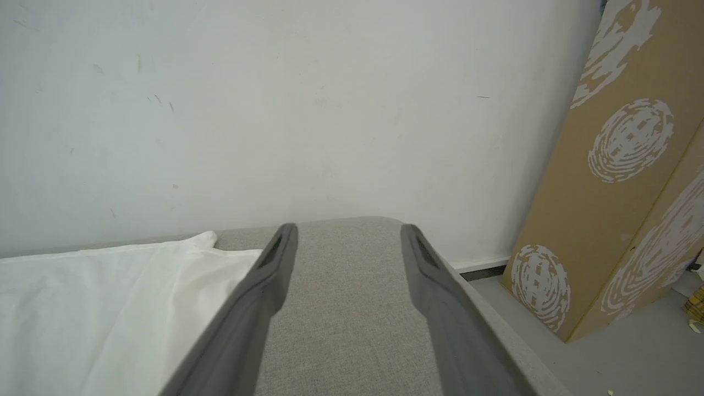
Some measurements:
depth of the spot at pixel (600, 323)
Looks like 26 inches.
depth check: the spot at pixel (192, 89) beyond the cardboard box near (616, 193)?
nope
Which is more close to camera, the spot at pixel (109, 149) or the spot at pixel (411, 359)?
The spot at pixel (411, 359).
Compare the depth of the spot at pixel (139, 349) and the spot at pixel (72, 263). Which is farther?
I think the spot at pixel (72, 263).
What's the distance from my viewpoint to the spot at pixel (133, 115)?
Around 18 inches.
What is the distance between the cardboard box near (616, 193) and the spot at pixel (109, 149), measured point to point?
Best guess: 39 inches.
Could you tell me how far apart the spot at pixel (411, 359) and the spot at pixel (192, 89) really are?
20 inches or so.
